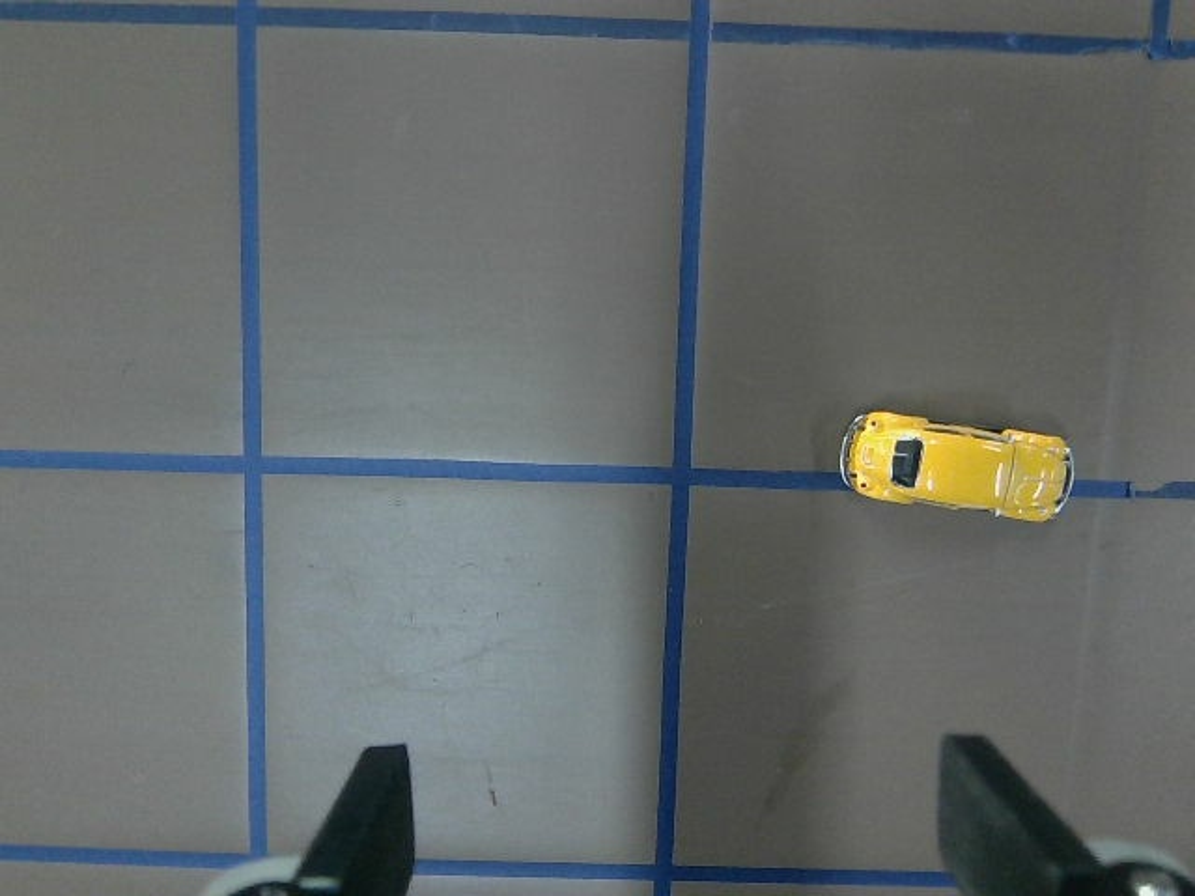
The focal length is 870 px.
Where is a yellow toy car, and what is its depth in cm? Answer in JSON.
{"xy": [899, 458], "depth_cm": 45.6}
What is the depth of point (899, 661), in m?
0.503
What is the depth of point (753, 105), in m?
0.465
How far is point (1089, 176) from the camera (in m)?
0.470
